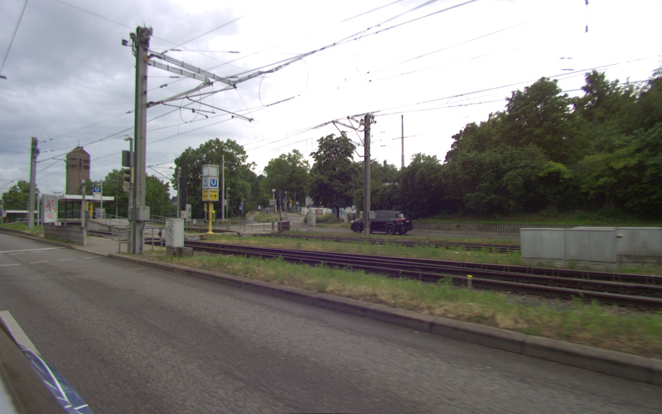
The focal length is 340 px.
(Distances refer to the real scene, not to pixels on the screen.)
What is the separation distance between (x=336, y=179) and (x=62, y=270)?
3736 centimetres

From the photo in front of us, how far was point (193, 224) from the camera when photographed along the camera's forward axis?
37.7 m

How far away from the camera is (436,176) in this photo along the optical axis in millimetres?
29227

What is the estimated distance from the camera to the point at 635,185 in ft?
69.9

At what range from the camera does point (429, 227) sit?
29.1 metres

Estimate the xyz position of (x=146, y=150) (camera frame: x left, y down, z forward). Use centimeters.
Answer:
(653, -194, 1254)

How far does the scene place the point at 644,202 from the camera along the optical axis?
21630mm

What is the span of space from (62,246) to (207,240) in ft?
21.8

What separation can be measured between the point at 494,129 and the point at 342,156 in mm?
18272

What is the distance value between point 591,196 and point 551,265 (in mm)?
18986

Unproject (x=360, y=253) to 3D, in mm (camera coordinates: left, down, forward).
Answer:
(-1330, 1761, 13225)

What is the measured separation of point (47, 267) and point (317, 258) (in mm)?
7773

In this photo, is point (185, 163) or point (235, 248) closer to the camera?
point (235, 248)

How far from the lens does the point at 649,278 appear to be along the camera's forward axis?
7800 millimetres

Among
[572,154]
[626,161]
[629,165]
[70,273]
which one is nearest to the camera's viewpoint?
[70,273]

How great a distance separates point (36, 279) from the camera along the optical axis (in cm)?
786

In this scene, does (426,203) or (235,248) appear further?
(426,203)

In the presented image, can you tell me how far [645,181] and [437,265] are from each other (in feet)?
70.3

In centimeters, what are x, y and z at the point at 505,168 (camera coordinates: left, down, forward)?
(-1359, -276, 2602)

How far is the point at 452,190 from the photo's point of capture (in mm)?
28769

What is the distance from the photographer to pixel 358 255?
12.0 metres

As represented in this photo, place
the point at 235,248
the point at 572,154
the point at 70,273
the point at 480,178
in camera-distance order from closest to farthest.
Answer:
the point at 70,273
the point at 235,248
the point at 480,178
the point at 572,154
